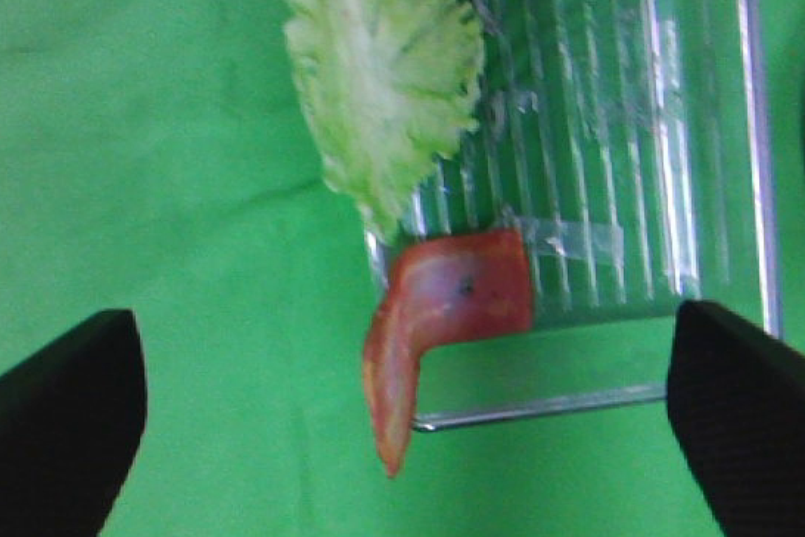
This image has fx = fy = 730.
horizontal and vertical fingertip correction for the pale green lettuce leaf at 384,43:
0.5 centimeters to the left; 2.1 centimeters up
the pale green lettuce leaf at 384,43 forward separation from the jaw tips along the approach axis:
15.6 centimeters
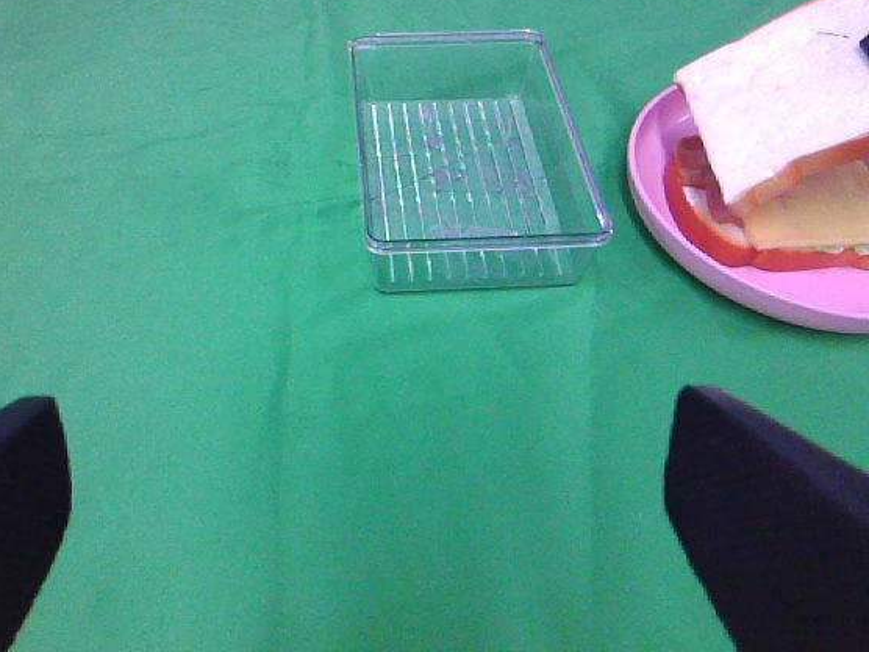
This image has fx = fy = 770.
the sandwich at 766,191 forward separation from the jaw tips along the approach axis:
30.8 centimeters
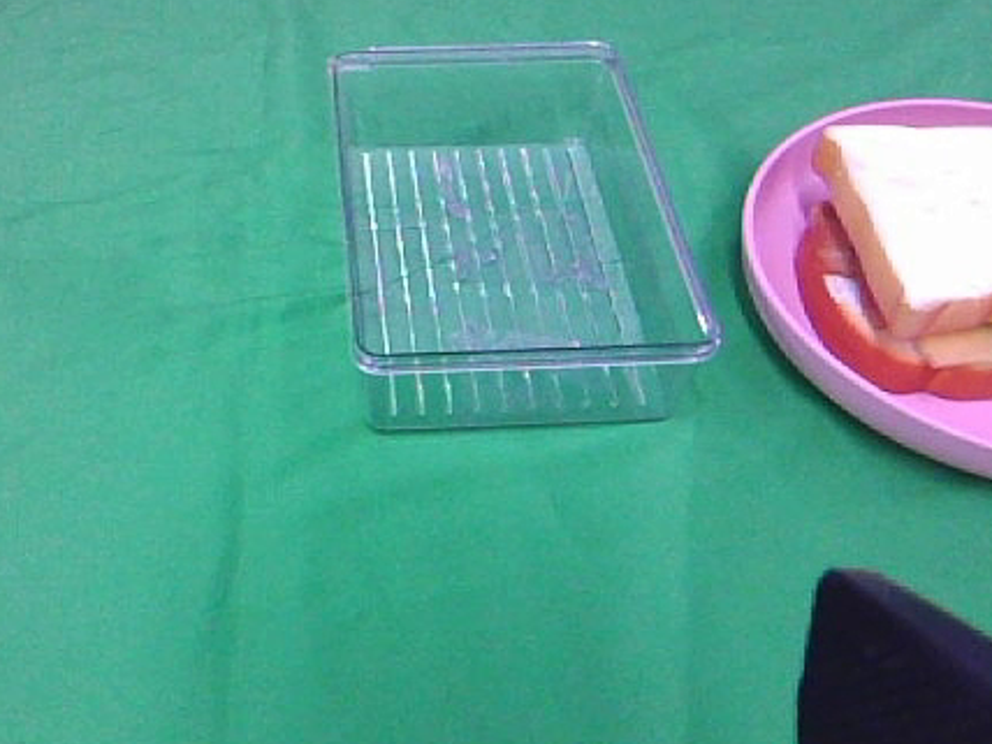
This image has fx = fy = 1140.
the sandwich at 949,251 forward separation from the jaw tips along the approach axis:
32.2 centimeters
